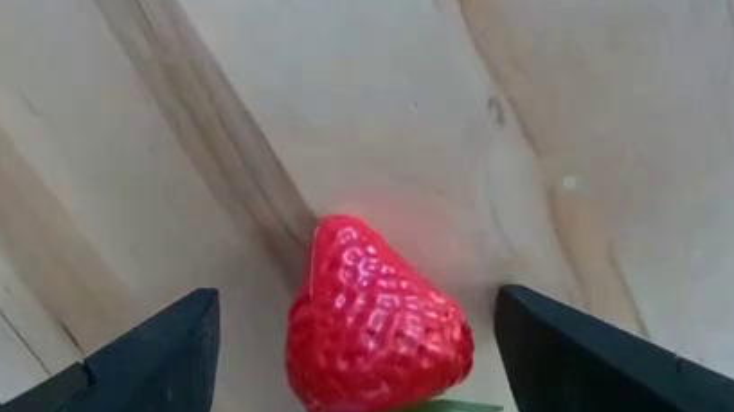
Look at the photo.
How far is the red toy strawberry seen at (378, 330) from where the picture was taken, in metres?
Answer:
roughly 0.088 metres
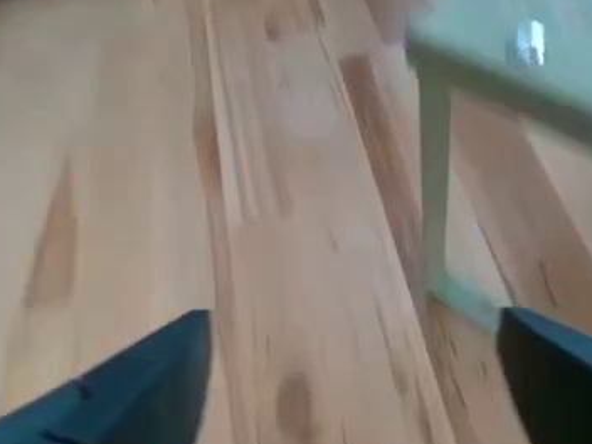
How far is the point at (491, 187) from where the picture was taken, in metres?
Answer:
roughly 0.289 metres
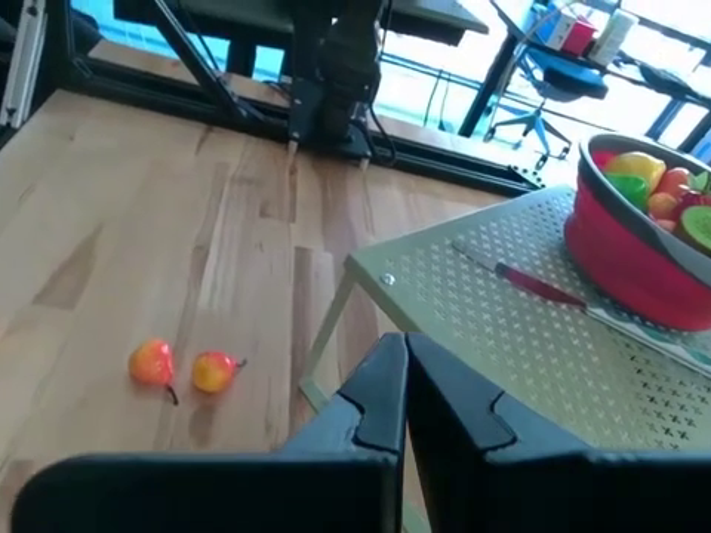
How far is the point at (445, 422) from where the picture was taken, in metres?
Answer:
roughly 0.071 metres
